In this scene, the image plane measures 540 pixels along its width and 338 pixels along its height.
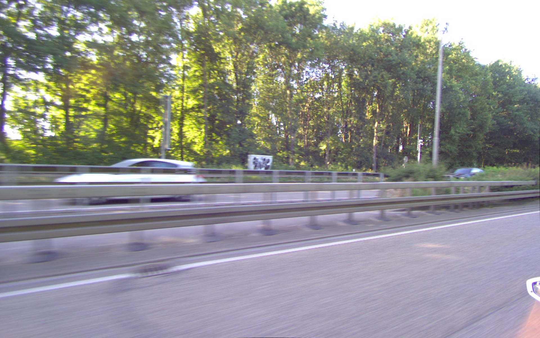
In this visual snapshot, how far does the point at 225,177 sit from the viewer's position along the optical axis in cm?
1036

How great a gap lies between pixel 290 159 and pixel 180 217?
109 ft

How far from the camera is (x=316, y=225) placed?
6.85m

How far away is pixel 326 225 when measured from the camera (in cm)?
695

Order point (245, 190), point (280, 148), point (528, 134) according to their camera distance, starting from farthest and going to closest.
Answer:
point (528, 134) > point (280, 148) > point (245, 190)

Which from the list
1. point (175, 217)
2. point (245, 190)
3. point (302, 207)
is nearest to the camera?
point (175, 217)

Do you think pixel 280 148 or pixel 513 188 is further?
pixel 280 148

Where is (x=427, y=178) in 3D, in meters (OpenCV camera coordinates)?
(6.20, 0.28, 11.08)

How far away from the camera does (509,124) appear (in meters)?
52.0

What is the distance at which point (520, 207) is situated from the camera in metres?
11.7

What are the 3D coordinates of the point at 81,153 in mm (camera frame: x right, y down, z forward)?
(-12901, -1110, 18716)

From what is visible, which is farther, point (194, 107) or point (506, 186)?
point (194, 107)

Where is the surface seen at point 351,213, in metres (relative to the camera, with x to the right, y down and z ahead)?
(2.27, 1.16, 7.96)

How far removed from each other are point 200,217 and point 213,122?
23.8 metres

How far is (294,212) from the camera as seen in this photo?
20.2 feet

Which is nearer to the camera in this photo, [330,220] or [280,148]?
[330,220]

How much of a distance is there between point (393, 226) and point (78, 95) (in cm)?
2138

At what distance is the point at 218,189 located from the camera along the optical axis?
5487 mm

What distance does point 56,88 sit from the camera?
1817 centimetres

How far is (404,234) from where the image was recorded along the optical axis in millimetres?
6456

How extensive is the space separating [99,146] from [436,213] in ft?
68.0

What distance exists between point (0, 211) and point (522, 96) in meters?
60.3

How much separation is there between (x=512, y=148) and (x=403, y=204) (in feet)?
204
